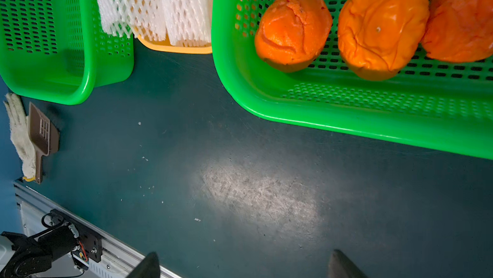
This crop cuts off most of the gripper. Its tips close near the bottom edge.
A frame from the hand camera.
How big a vertical shift, in the gripper's own frame, aims the gripper at the perforated green plastic basket at x=471, y=109?
[a] down 38mm
[b] up 38mm
[b]
how far do the fingers have to go forward to get to the bare orange at x=384, y=15
[a] 238mm
[b] 437mm
[c] 129mm
[c]
by how far is the bare orange at x=384, y=15 above or below the gripper axis in the wrist cam image
[a] up 98mm
[b] down 98mm
[a]
how far do I still have to push forward to be even with the perforated green plastic basket at x=471, y=109
[a] 61mm
[b] 96mm
[b]
For alignment with the perforated green plastic basket at x=471, y=109, what lateral step should the arm take?
[a] right 175mm
[b] left 175mm
[a]
Checking alignment with the bare orange at x=384, y=15: does the arm go left or right?
[a] left
[b] right
[b]
